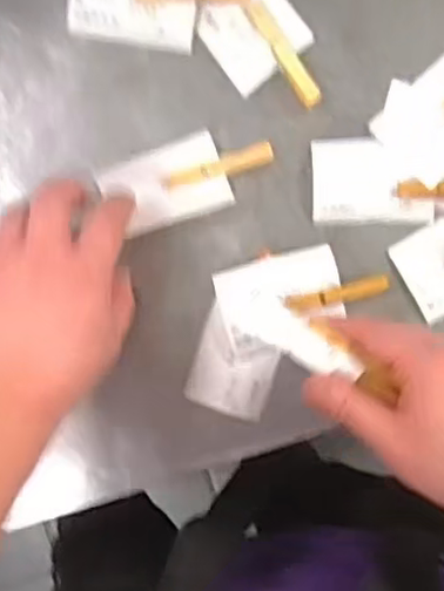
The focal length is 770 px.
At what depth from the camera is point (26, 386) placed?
38.5cm

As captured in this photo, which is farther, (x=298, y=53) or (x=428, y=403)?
(x=298, y=53)

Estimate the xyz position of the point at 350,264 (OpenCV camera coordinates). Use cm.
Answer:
(8.4, -2.0, 50.0)

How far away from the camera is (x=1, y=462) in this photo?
0.364 meters

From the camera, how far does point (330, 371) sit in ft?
1.346

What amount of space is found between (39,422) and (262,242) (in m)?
0.193

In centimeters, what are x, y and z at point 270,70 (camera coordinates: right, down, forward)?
(3.1, -14.1, 49.6)

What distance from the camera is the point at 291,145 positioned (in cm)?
50.0

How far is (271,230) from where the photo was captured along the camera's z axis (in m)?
0.503

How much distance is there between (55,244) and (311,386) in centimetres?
15.8

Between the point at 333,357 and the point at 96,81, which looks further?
the point at 96,81

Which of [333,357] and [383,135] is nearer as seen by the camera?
[333,357]

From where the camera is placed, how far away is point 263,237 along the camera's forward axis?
0.502 m

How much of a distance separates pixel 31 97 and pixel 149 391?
0.203 m

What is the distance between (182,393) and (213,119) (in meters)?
0.180

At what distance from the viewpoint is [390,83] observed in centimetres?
49.5

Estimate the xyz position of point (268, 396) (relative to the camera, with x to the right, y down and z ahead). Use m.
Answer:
(0.031, 0.068, 0.509)

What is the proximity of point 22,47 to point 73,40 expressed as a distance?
0.033 m

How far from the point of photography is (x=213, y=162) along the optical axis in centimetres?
49.2

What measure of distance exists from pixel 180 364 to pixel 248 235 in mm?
96

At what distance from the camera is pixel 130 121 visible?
0.505 m
